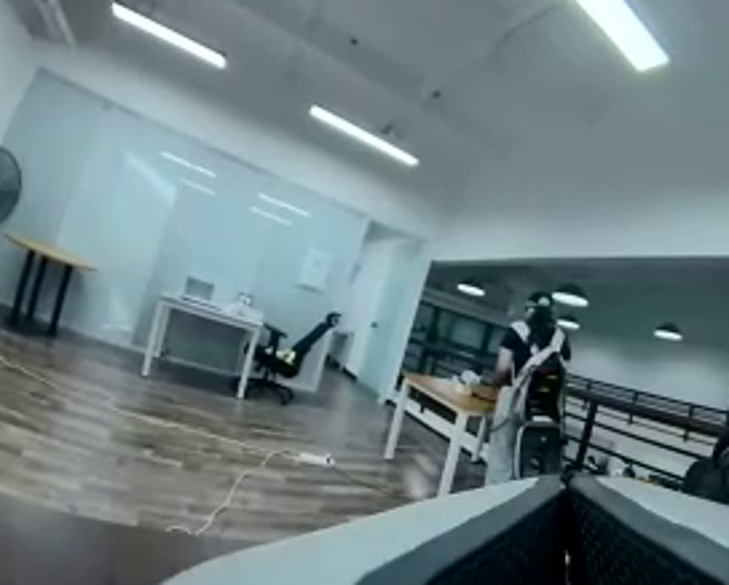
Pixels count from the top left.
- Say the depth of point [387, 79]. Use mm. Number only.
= 4094
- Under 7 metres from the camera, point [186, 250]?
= yes
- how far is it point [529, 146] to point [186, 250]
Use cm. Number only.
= 390.6
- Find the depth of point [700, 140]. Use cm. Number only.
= 212.4
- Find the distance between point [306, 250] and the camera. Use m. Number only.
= 5.077
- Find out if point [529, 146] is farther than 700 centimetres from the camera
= no
